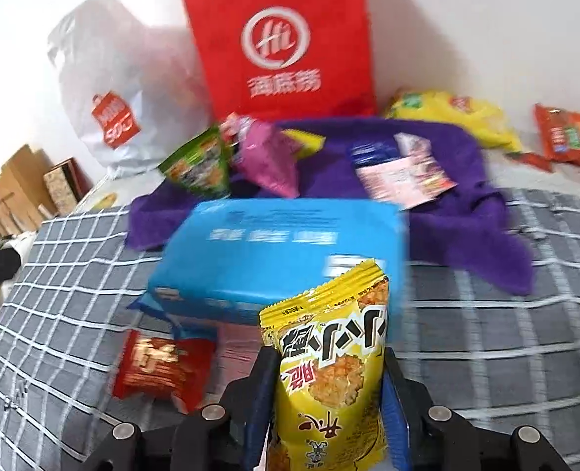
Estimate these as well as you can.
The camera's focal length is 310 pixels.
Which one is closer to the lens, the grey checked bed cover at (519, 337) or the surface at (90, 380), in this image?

grey checked bed cover at (519, 337)

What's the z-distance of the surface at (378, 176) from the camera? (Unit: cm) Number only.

28.0

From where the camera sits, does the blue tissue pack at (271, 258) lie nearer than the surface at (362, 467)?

Nope.

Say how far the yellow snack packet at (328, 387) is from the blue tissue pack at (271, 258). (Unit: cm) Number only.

9.2

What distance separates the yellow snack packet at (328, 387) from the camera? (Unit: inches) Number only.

3.3

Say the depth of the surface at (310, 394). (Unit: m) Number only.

0.084

